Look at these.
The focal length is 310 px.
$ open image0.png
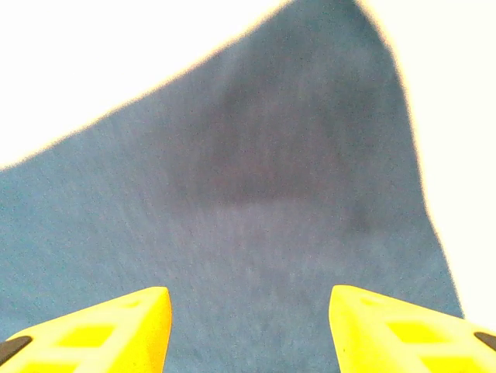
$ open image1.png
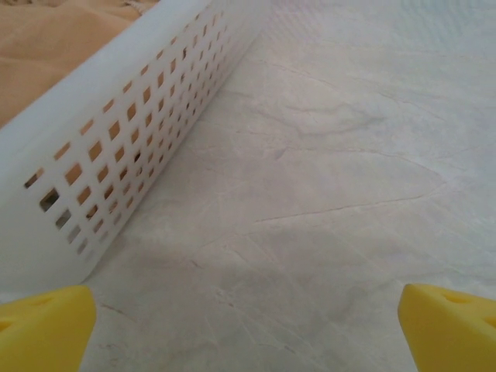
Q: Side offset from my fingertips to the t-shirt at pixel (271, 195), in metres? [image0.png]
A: 0.009 m to the right
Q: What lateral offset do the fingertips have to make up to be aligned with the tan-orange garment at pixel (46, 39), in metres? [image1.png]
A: 0.084 m to the left
